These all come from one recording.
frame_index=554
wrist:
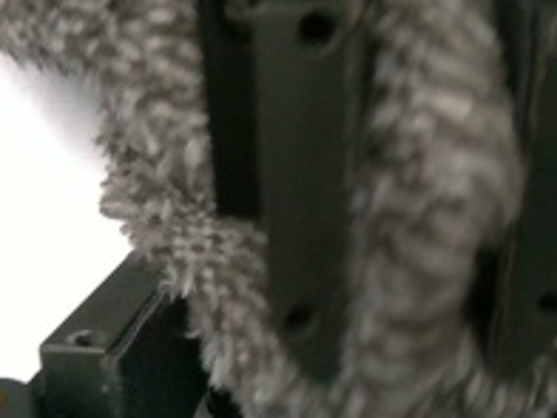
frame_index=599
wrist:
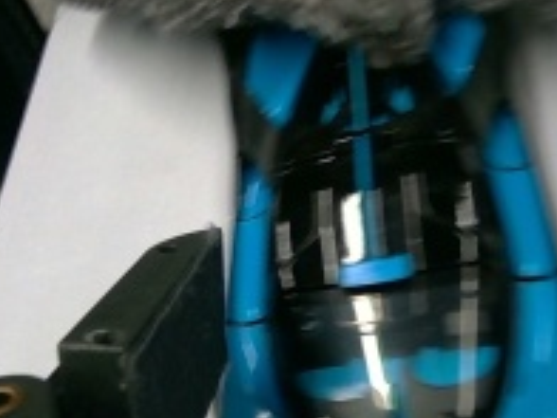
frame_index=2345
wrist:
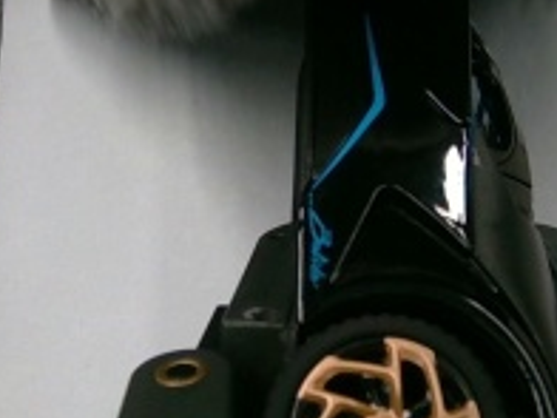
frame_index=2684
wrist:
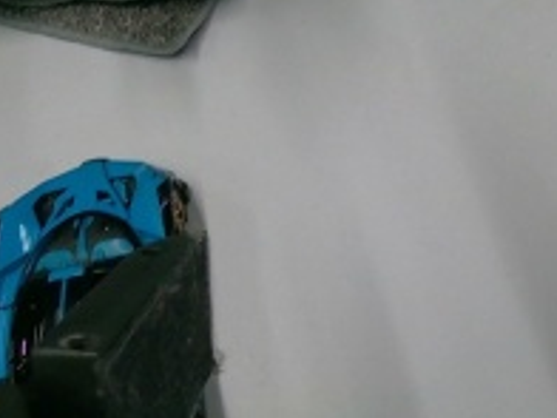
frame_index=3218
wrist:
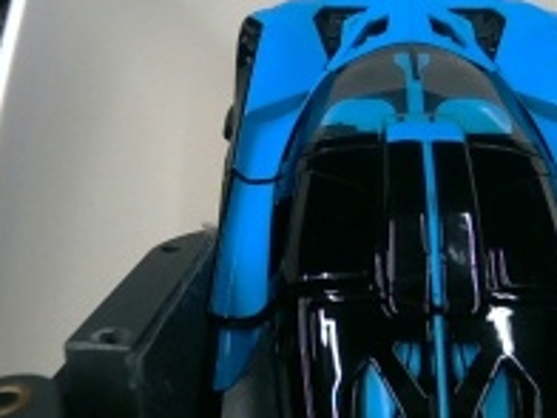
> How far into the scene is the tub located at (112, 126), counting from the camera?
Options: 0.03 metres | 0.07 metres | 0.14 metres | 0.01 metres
0.14 metres
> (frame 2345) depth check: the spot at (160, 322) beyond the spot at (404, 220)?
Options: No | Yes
Yes
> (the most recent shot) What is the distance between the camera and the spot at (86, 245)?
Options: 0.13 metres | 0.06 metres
0.13 metres
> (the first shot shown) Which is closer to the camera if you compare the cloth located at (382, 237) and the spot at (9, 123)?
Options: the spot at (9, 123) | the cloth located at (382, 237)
the cloth located at (382, 237)
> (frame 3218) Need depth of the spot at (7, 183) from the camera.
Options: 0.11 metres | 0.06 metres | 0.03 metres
0.11 metres
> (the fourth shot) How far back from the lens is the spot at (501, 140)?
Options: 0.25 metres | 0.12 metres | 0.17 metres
0.25 metres
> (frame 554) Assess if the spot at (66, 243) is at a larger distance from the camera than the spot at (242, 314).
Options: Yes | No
Yes
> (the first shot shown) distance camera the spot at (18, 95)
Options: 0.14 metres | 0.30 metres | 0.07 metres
0.14 metres
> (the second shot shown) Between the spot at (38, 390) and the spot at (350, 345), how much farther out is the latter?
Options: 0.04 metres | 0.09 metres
0.04 metres
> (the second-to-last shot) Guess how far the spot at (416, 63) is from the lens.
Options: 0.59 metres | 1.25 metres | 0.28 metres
0.28 metres
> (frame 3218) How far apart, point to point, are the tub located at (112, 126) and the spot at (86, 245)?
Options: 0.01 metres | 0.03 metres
0.03 metres
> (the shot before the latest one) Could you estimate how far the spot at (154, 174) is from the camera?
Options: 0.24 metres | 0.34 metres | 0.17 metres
0.24 metres
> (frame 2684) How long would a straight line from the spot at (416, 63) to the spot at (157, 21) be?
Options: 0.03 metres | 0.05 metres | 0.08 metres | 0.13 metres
0.13 metres
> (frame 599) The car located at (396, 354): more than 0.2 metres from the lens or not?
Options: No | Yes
No
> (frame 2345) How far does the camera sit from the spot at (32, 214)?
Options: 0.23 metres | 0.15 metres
0.15 metres
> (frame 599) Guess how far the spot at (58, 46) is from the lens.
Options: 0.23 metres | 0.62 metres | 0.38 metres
0.23 metres
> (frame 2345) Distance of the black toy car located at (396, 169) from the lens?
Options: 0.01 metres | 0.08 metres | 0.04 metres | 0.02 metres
0.08 metres
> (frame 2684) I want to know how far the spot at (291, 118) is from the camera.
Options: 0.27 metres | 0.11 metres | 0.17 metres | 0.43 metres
0.27 metres
